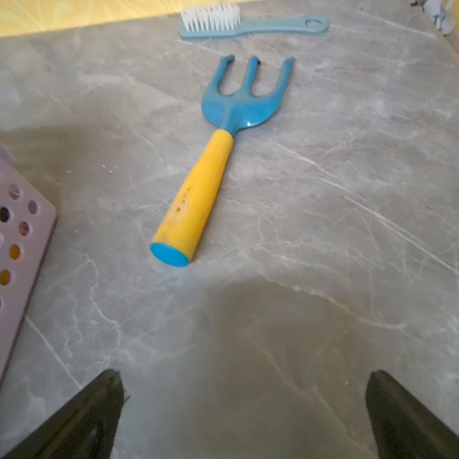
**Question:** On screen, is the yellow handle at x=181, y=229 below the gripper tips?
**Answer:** No.

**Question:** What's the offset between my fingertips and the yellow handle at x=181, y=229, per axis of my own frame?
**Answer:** The arm brings its fingertips to the yellow handle at x=181, y=229 by translating the gripper 3.6 cm to the left, 2.0 cm up and 8.0 cm forward.

